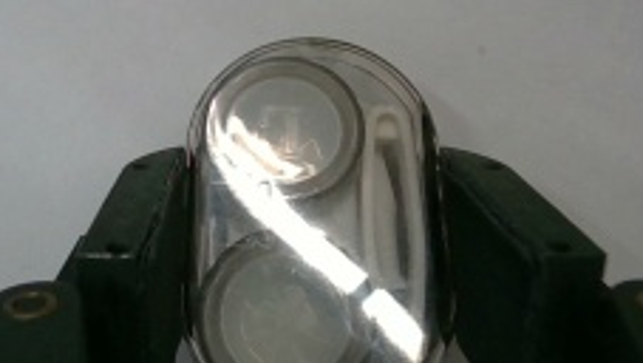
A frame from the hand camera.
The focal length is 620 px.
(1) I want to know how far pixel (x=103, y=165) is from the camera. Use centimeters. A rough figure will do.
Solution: 11 centimeters
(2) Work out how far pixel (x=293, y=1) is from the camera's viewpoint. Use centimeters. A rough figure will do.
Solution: 13 centimeters
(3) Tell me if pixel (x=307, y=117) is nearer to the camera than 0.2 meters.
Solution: yep
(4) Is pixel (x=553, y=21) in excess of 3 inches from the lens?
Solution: yep
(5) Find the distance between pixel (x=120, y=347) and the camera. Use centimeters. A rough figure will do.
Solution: 7 centimeters
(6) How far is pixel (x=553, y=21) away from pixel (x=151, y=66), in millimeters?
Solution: 84 millimeters
